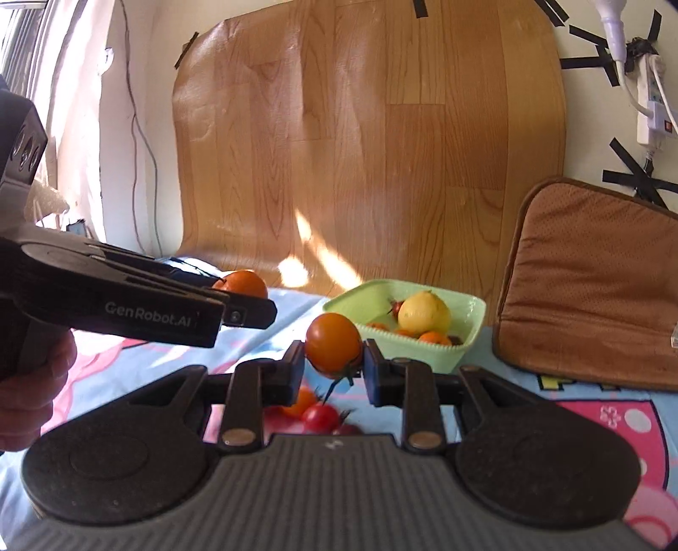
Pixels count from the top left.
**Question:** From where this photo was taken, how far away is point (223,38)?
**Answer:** 48.4 cm, roughly.

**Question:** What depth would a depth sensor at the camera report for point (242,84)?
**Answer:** It's 50.6 cm away.

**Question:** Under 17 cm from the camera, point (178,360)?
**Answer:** nope

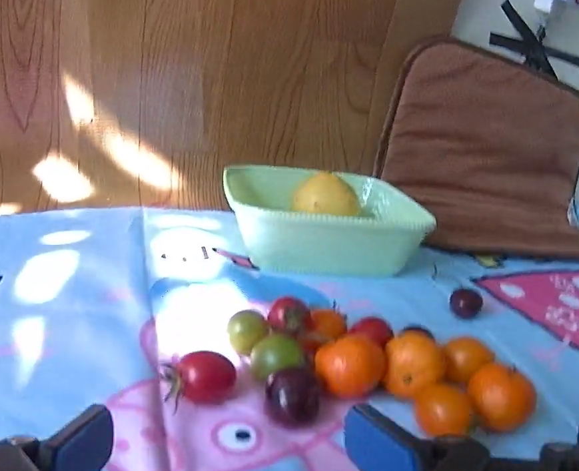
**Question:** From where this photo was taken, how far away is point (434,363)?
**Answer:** 25.4 cm, roughly.

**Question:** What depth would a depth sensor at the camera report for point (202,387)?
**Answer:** It's 23.0 cm away.

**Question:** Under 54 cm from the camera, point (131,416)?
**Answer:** yep

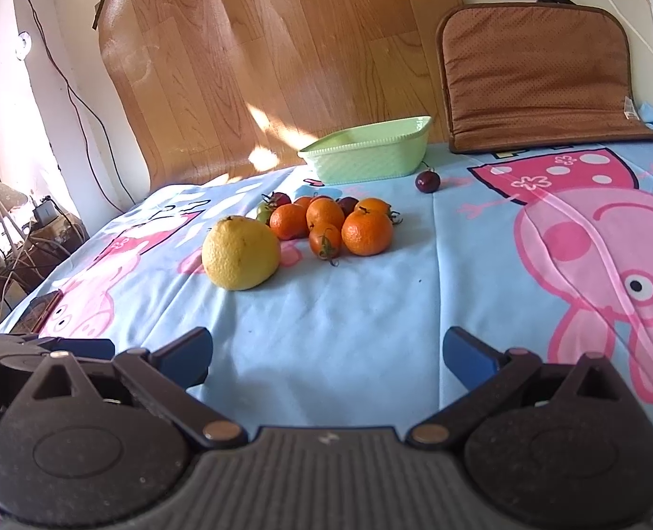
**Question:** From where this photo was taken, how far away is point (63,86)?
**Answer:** 61.8 cm, roughly.

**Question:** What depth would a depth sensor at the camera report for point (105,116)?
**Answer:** It's 70.6 cm away.

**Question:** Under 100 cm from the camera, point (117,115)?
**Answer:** yep

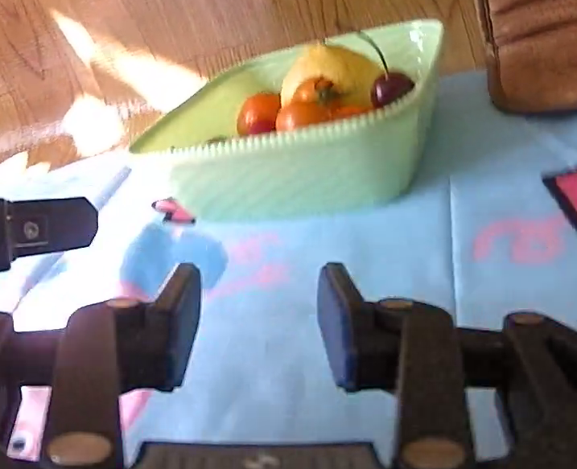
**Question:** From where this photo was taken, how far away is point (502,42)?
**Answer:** 41.1 cm, roughly.

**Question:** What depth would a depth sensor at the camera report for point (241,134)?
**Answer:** It's 38.1 cm away.

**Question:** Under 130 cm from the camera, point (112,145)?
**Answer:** yep

